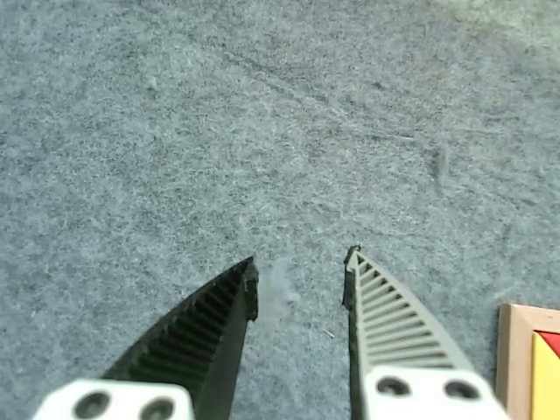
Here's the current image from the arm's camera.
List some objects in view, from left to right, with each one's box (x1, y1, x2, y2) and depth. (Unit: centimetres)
- yellow block: [531, 332, 560, 420]; 15.6 cm
- red block: [537, 332, 560, 358]; 16.0 cm

